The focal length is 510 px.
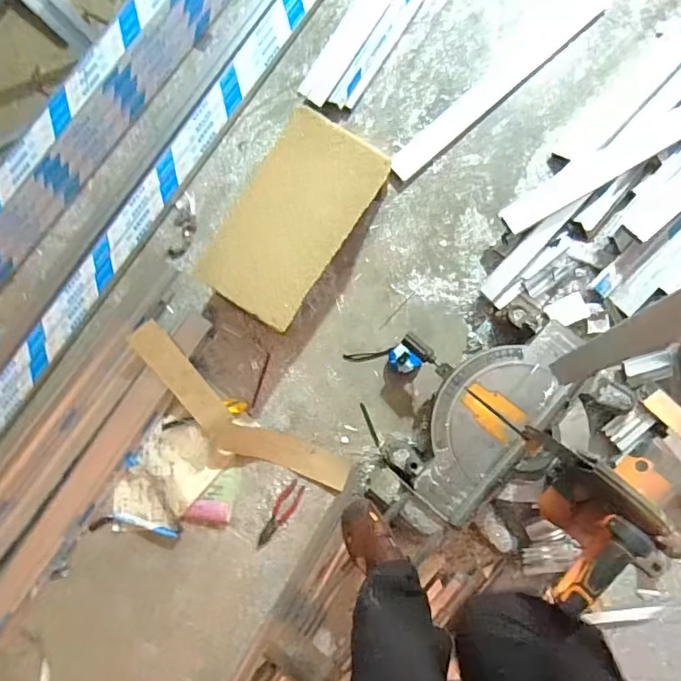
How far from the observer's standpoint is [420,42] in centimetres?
132.1

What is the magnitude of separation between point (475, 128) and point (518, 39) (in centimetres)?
25.9

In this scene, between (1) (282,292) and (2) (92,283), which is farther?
(2) (92,283)

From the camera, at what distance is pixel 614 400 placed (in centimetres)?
112.4

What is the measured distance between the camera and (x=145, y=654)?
48.15 inches

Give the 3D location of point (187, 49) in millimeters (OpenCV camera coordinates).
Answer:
(-405, -768, 1343)

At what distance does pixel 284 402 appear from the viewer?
1.25m

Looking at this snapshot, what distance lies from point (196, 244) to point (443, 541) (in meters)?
0.94

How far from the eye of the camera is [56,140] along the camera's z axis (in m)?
1.20

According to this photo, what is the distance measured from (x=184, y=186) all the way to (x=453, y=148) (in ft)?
2.29

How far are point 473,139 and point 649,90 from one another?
0.45 metres

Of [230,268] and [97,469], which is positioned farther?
[97,469]

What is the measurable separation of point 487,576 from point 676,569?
1.401 feet

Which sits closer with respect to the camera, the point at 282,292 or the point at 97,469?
the point at 282,292

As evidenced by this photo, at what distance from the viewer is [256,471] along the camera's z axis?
123.6cm

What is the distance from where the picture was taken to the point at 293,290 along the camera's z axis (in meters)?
1.10

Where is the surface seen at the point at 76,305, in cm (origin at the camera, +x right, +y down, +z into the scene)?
(-66.2, -8.8, 127.9)

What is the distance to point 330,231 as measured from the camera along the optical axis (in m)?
1.12

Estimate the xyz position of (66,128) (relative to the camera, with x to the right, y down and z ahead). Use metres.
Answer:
(-0.648, -0.501, 1.203)

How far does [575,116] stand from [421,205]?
0.46 m

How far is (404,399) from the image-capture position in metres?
1.26
